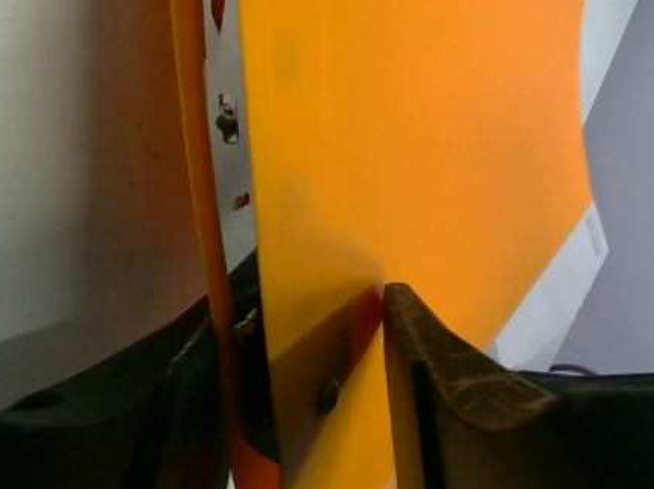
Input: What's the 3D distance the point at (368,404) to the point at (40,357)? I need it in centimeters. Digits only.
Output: 8.4
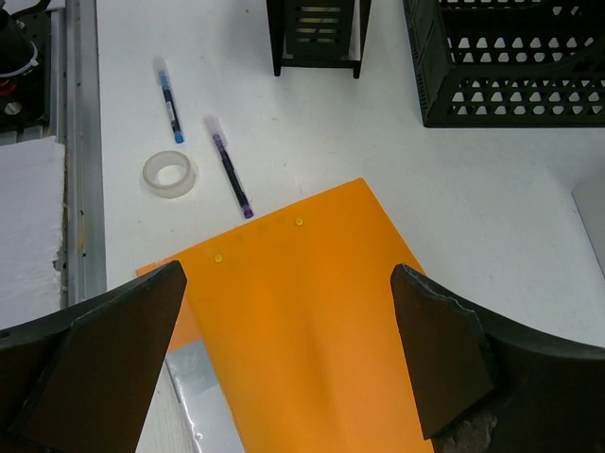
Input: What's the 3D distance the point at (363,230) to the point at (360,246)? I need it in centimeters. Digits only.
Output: 1.8
